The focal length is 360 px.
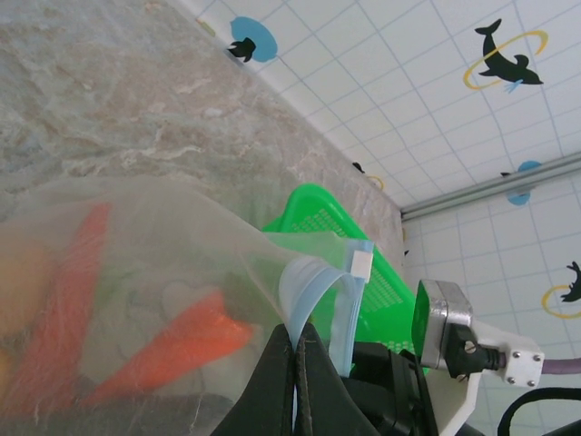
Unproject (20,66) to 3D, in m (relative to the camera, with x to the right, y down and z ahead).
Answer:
(-0.248, -0.141, 0.324)

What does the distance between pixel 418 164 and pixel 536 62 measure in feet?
0.994

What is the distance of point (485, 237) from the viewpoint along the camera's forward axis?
854 millimetres

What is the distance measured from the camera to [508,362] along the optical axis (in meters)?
0.172

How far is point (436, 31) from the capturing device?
556 millimetres

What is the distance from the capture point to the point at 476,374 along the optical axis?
18.5cm

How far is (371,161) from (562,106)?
374 mm

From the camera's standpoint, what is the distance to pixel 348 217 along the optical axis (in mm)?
511

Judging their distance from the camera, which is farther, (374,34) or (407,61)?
(407,61)

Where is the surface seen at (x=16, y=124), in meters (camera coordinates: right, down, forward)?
(-0.239, -0.083, 0.309)

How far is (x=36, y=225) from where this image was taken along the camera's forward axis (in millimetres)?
286

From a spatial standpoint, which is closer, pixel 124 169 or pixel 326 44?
pixel 124 169

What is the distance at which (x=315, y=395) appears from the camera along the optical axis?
0.198 ft

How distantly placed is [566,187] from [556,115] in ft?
0.615

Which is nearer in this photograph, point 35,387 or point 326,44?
point 35,387

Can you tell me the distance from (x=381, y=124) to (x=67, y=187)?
596 mm

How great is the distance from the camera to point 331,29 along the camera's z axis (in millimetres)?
564

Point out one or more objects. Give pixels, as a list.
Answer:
- pale blue zipper (307, 292)
